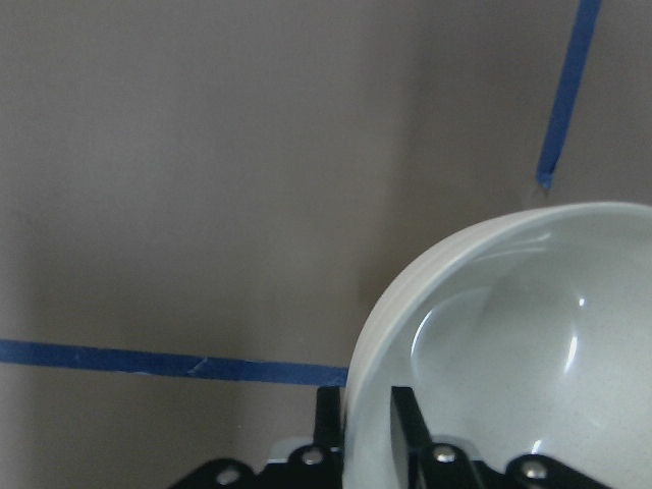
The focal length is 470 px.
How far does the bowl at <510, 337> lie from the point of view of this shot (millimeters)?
Depth: 200 millimeters.

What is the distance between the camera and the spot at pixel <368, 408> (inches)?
7.6 inches, roughly.

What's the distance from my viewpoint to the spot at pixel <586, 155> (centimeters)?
The camera is 21.0 centimeters from the spot at pixel <586, 155>.

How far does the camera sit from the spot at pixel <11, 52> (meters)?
Maybe 0.166 meters.

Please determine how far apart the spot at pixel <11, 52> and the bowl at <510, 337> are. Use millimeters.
Somewhere around 220 millimeters.

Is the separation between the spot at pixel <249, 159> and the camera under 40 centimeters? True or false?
True

